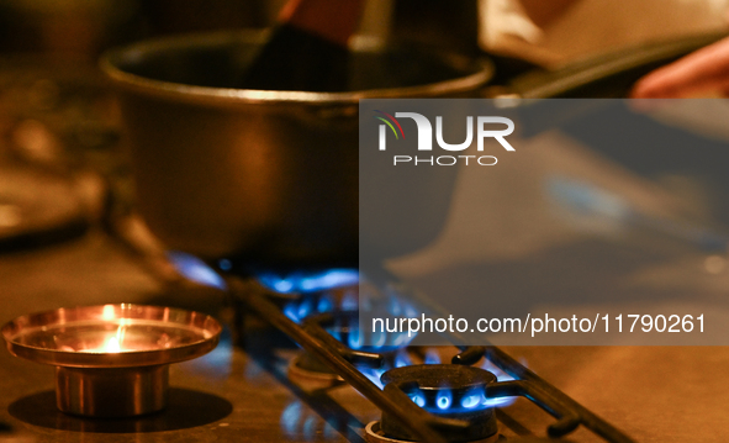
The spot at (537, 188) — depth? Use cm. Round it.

94

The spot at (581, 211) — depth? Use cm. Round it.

89

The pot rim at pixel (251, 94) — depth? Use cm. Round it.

66

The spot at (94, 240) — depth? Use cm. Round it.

88

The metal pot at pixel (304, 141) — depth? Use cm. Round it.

67

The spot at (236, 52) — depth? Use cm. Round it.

83

